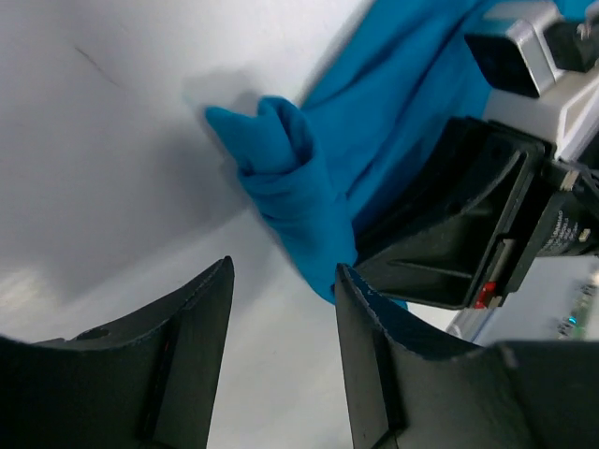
teleop check: sideways distance from claw to the blue cloth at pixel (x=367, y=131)?
right by 4 cm
Ignoring left-right and up-down, how far ahead of the fingers along the gripper's axis is the blue cloth?
about 9 cm
